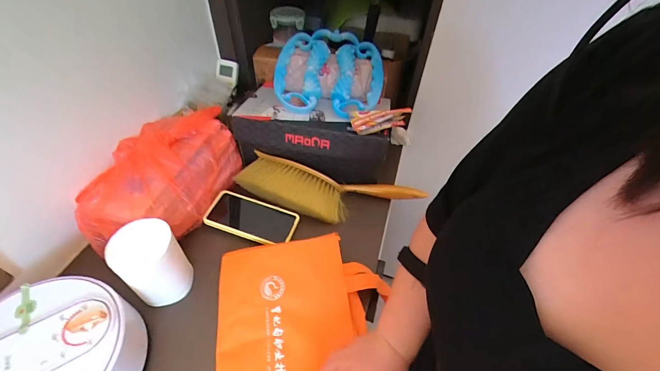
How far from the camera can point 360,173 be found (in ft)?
2.187

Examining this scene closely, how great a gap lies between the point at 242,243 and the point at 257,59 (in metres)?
0.431

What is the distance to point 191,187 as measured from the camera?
0.543m

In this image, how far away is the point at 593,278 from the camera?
0.546 feet

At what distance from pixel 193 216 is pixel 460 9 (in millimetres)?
653

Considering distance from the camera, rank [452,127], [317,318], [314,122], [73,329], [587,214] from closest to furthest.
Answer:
1. [587,214]
2. [73,329]
3. [317,318]
4. [314,122]
5. [452,127]

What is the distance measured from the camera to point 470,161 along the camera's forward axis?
1.094 ft

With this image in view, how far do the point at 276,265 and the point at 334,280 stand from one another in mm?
100

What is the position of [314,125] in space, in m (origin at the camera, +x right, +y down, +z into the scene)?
(-0.030, -0.117, 0.601)

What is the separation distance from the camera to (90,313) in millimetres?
383

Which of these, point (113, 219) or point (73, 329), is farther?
point (113, 219)

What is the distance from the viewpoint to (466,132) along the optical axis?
2.735 feet

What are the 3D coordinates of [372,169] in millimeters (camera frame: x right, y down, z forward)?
(92, -35, 661)

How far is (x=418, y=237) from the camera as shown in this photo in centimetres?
40.8

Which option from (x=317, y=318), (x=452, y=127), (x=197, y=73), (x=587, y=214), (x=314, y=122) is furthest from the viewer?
(x=452, y=127)

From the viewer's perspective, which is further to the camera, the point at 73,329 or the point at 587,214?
the point at 73,329

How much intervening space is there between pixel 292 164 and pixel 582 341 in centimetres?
53.8

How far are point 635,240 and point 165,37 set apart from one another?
78.3 centimetres

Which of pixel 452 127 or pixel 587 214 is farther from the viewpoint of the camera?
pixel 452 127

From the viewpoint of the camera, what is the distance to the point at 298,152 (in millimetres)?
629

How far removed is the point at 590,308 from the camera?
0.539ft

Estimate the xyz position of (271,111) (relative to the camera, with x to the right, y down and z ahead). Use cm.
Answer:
(-12.2, -15.5, 64.2)

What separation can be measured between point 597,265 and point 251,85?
775 mm
